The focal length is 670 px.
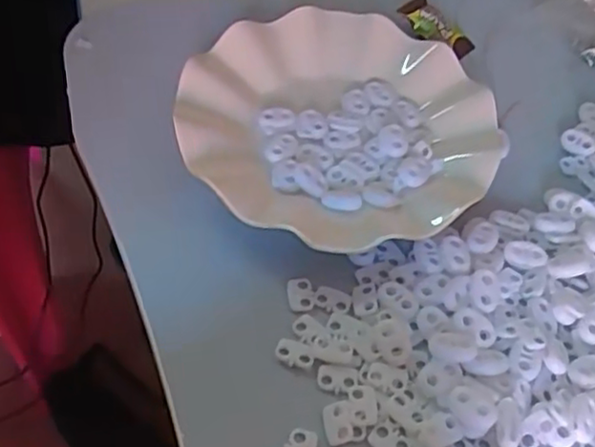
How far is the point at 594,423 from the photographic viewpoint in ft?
0.940

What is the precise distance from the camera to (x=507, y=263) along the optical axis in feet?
1.115

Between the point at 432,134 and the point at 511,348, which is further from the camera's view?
the point at 432,134

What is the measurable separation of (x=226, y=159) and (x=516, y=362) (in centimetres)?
17.8

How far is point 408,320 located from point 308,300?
0.161ft

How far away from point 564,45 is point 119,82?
433 millimetres

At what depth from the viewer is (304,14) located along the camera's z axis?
1.395ft

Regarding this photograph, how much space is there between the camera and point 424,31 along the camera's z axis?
0.453m

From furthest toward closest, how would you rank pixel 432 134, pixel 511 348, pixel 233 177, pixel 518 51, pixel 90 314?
pixel 90 314 → pixel 518 51 → pixel 432 134 → pixel 233 177 → pixel 511 348

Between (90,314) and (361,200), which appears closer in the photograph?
(361,200)

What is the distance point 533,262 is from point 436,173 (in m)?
0.071

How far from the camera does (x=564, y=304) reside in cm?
32.0

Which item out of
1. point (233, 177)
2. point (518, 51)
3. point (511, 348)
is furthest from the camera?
point (518, 51)

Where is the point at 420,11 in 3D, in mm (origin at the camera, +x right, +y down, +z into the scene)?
(84, -144, 453)

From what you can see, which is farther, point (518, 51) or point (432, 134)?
point (518, 51)

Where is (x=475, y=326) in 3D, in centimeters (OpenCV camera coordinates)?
(8.3, 4.8, 31.2)

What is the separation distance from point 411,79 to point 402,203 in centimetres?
10.0

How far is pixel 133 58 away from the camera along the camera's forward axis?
0.658m

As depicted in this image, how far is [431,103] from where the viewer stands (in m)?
0.405

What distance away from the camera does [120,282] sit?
0.953m

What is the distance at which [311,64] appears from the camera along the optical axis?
425 millimetres

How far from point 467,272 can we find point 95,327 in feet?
2.543

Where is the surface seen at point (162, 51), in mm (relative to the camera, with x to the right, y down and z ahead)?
(-128, -164, 648)
